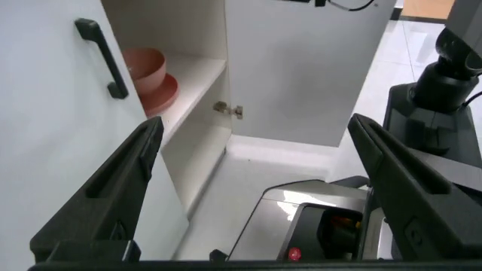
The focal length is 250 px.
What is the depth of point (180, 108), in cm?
57.4
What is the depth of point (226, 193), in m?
0.875
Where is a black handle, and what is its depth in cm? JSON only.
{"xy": [87, 25], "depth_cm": 25.5}
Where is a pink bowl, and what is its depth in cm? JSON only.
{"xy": [144, 59], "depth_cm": 61.4}
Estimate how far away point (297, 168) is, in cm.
95.5
